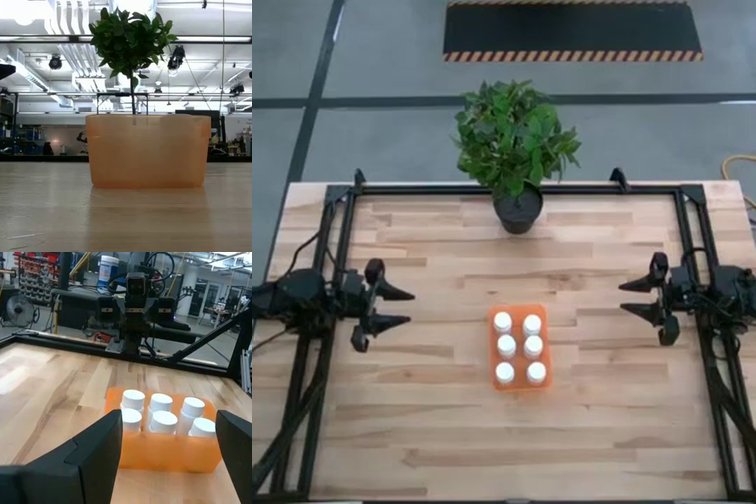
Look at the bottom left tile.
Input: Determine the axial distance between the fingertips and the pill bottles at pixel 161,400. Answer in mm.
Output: 249 mm
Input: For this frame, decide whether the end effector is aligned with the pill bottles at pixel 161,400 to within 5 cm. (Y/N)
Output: N
